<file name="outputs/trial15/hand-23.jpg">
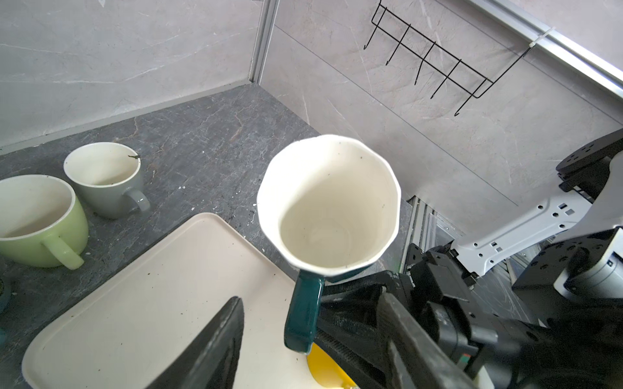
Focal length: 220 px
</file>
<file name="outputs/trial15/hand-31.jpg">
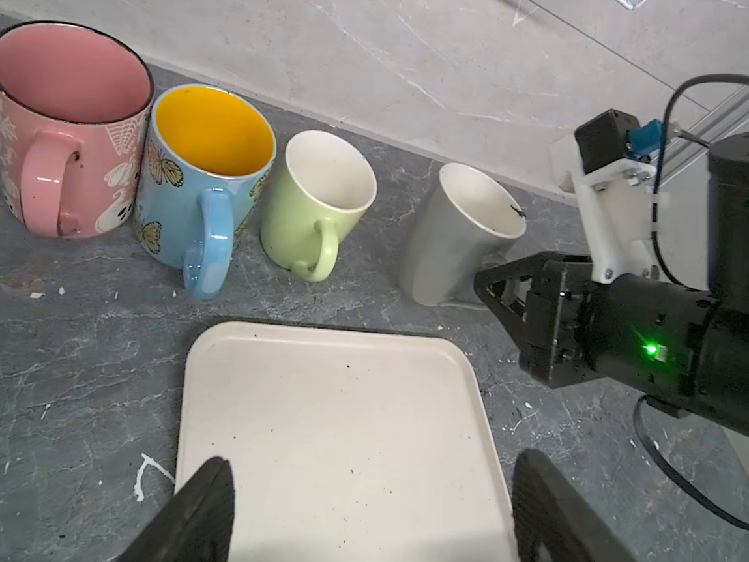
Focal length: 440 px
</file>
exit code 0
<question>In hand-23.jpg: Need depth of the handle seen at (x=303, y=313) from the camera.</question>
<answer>115 millimetres</answer>
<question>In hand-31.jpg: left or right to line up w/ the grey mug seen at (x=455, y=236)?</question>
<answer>Right</answer>
